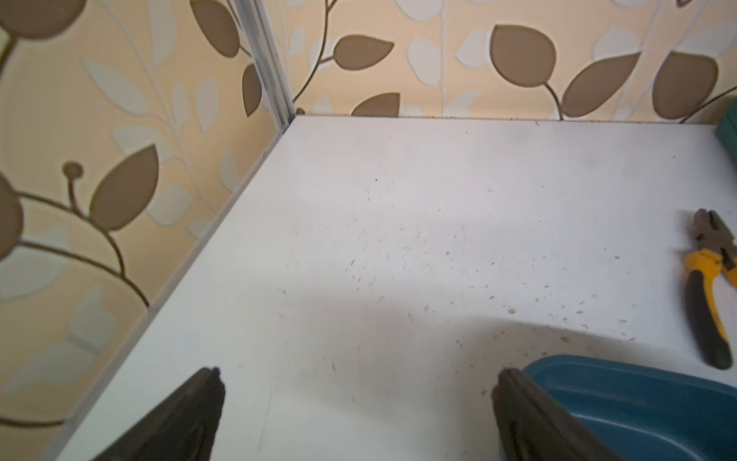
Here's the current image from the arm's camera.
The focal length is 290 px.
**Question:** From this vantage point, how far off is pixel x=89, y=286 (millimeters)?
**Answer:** 304

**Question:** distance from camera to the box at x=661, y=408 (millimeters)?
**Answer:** 204

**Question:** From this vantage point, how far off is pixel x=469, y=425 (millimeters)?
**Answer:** 230

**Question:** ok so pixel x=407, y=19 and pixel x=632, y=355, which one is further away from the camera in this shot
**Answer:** pixel x=407, y=19

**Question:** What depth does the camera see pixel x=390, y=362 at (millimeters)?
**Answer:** 265

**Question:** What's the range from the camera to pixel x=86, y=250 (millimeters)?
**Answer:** 297

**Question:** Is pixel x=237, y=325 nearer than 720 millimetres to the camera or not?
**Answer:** yes

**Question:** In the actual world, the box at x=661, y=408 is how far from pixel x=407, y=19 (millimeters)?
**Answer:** 501

